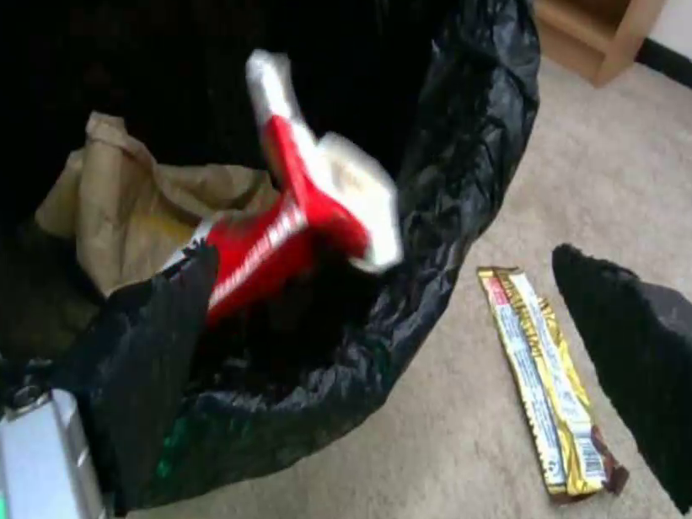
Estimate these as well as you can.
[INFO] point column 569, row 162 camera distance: 672 mm
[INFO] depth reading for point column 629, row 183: 668 mm
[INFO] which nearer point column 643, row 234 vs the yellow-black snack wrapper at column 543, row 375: the yellow-black snack wrapper at column 543, row 375
